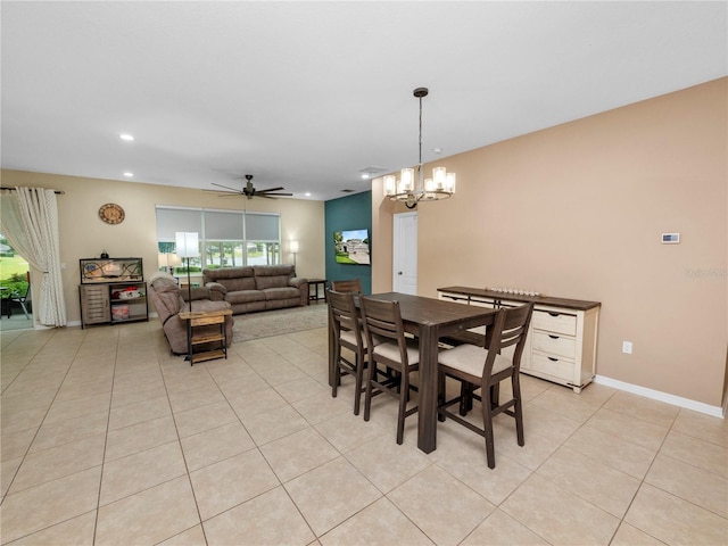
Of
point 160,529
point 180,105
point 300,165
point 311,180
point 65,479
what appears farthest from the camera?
point 311,180

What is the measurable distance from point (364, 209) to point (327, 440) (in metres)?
5.49

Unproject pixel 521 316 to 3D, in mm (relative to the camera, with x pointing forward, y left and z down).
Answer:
(1972, -993, 276)

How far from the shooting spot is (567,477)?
183 centimetres

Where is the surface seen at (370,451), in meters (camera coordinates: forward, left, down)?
(2.08, -0.04, 1.18)

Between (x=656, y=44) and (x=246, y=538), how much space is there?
3662 millimetres

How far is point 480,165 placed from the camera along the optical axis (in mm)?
3984

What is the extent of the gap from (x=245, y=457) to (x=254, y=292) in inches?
192

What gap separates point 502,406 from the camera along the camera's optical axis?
81.4 inches

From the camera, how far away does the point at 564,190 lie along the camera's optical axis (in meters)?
3.24

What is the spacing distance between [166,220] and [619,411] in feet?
24.8

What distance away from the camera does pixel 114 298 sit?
5.64 m

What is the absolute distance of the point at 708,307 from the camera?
8.18 feet

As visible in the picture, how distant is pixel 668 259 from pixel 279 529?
3.47 meters

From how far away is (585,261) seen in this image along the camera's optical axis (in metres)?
3.13

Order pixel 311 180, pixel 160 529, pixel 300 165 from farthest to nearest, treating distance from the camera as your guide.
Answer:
pixel 311 180 > pixel 300 165 > pixel 160 529

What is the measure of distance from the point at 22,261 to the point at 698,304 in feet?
33.1

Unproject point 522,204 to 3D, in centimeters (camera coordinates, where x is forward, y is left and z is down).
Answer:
(359, -182, -79)

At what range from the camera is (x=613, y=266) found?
295cm

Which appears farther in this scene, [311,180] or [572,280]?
[311,180]

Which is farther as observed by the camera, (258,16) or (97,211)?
(97,211)

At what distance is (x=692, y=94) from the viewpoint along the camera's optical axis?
249cm

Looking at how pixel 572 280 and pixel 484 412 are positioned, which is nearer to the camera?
pixel 484 412
